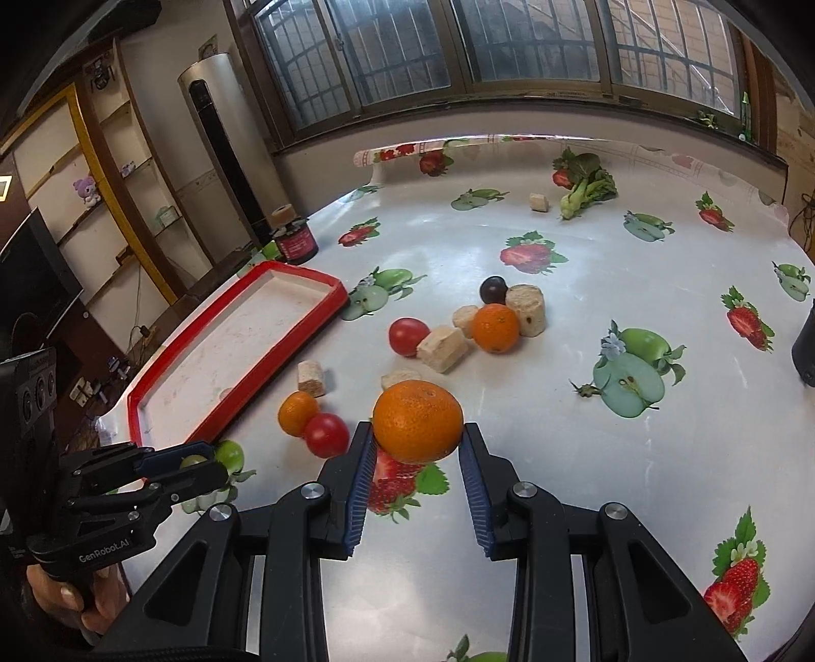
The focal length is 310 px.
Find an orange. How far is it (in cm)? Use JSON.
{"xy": [417, 419], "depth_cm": 10.7}
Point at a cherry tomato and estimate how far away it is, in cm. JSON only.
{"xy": [406, 332], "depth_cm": 24.6}
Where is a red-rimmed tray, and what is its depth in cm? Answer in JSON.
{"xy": [281, 304], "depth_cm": 37.3}
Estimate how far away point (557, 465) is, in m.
0.171
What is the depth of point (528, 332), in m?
0.239
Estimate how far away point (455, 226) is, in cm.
40.2
